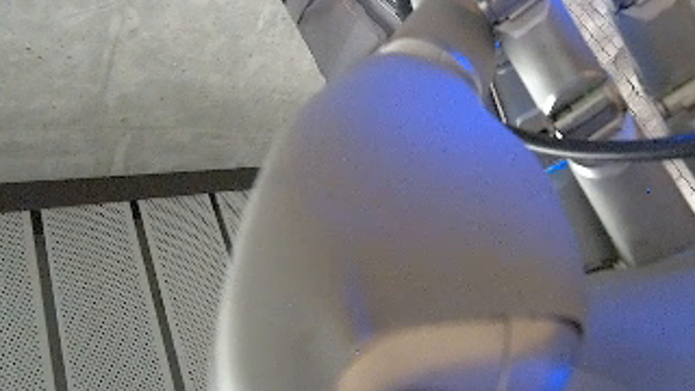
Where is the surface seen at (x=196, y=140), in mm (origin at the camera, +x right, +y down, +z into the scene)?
(-404, -152, 1511)

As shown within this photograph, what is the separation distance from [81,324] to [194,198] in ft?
1.339

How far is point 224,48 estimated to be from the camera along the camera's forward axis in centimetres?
128.6

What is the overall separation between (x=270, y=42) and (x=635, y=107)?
3.415 ft

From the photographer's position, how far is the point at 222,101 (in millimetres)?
1424

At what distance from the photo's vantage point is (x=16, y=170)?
1367mm

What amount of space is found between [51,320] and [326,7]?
880 mm

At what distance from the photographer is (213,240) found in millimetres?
1512

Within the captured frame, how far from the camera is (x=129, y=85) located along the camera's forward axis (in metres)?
1.283

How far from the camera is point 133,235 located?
1.433 metres

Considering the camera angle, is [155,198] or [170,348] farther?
[155,198]

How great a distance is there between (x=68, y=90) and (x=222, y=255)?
522 mm

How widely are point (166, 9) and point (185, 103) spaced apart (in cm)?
27.5

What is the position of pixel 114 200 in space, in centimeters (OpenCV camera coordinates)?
(-58.2, 0.3, 146.3)

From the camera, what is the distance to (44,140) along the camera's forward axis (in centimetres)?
132.2

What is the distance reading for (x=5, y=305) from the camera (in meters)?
1.249

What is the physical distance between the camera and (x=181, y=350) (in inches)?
51.78

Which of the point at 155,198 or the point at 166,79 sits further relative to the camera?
the point at 155,198

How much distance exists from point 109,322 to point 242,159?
0.562 m

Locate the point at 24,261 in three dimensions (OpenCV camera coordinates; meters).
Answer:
(-0.688, 0.126, 1.308)
